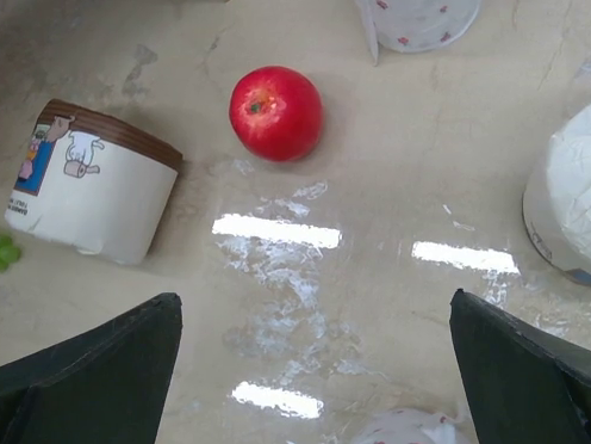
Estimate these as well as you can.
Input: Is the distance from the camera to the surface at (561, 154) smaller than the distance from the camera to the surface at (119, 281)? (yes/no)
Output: Yes.
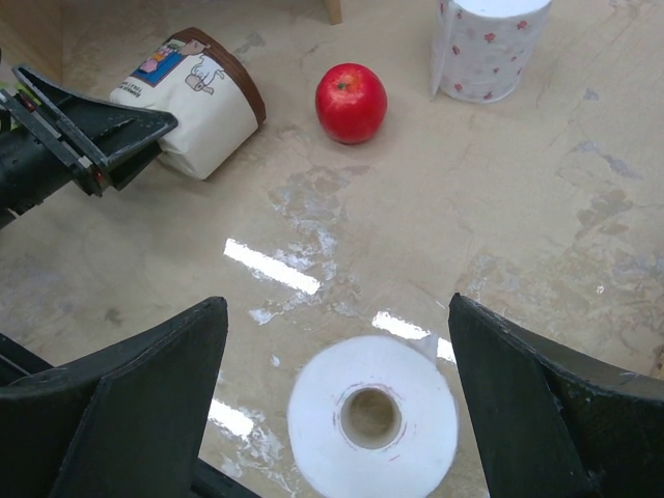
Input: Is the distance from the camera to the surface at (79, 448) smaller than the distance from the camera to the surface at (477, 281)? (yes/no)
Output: Yes.
